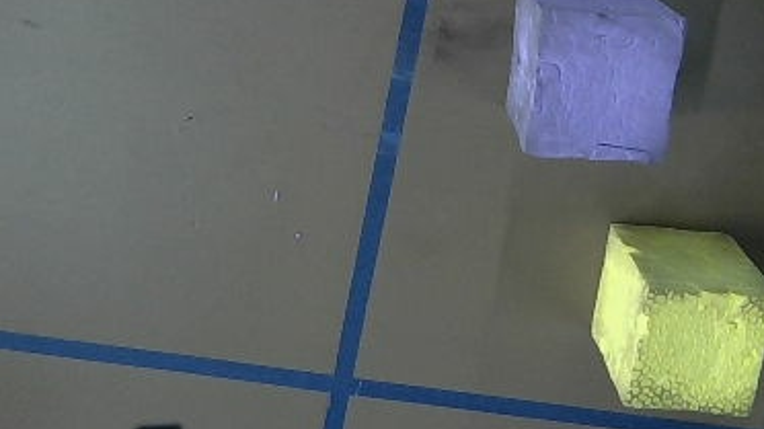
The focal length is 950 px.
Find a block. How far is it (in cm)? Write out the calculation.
Pixel: (686, 310)
Edge pixels: (678, 409), (693, 233)
Apparent size = √((693 - 678)² + (409 - 233)²) = 177 px
Physical size ≈ 8.1 cm
Distance = focal length × physical size / apparent size = 950 × 8.1 / 177 = 43.5 cm
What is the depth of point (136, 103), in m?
0.43
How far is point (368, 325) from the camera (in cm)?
46.9
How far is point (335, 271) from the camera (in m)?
0.46
